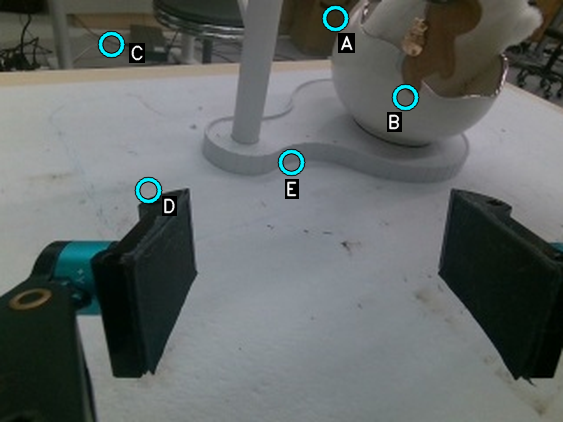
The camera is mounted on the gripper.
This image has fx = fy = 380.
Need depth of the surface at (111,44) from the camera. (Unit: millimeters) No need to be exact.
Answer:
About 2078 mm from the camera.
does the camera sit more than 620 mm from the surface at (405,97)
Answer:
no
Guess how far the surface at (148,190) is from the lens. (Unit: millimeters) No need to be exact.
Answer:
Roughly 236 mm from the viewpoint.
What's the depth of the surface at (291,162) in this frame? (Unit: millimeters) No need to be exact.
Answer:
Approximately 291 mm.
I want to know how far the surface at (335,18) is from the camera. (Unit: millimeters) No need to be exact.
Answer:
2563 mm or so.
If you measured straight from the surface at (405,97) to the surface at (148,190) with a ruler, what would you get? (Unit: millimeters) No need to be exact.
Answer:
Somewhere around 185 mm.
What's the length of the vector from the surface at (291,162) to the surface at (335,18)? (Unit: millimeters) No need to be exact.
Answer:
It comes to 2624 mm.
